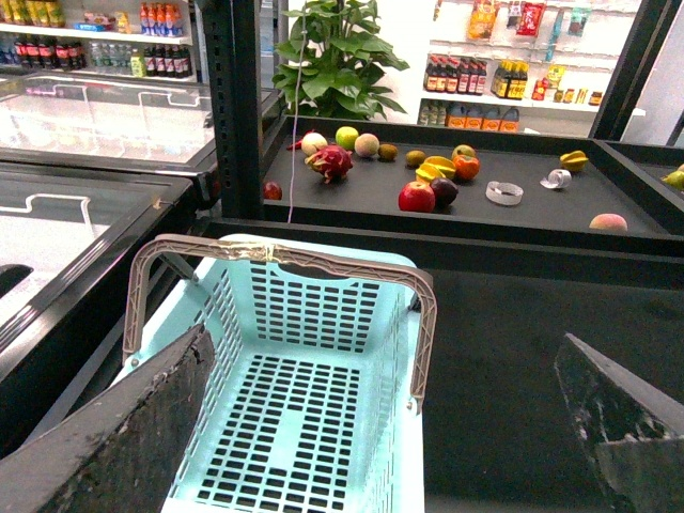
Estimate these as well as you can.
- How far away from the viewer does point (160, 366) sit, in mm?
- roughly 82 millimetres
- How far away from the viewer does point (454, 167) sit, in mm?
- roughly 1356 millimetres
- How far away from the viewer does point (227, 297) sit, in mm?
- roughly 623 millimetres
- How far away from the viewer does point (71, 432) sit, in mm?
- roughly 65 millimetres
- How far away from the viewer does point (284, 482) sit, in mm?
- roughly 517 millimetres
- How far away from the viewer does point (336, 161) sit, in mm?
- roughly 1254 millimetres
